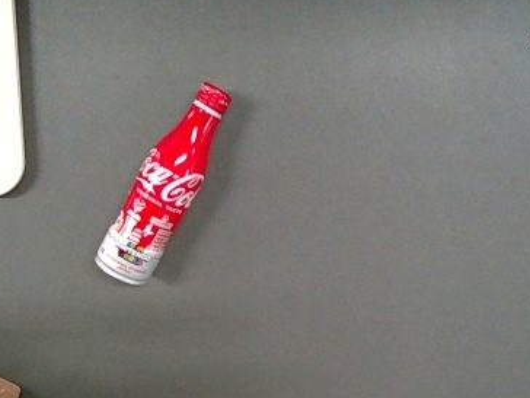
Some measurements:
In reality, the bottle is five centimetres wide.
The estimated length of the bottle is eighteen centimetres.
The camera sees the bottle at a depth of forty-seven centimetres.
